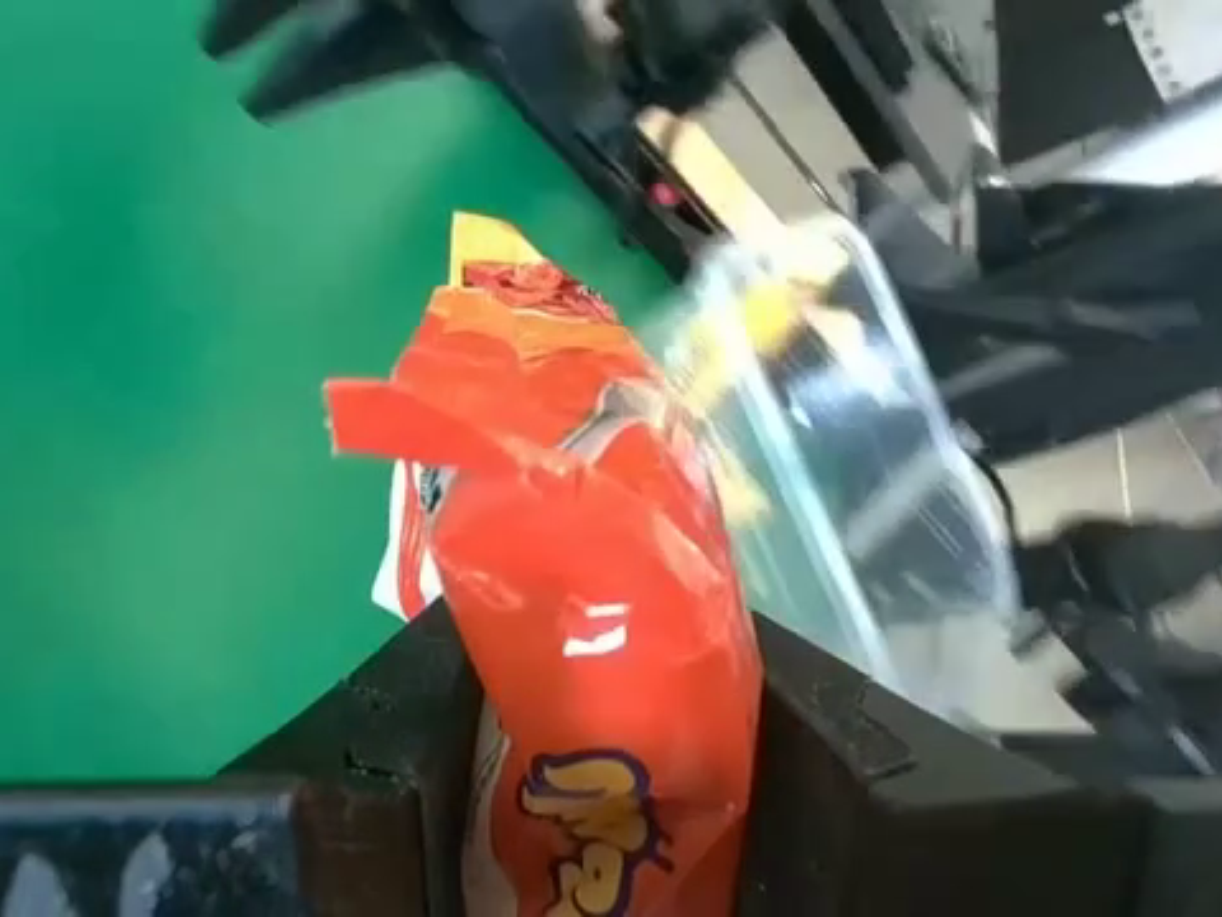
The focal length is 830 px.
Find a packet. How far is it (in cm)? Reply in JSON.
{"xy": [561, 513], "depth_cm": 7.1}
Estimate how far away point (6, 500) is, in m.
0.30
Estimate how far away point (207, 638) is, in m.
0.33
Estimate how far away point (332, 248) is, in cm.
42.0
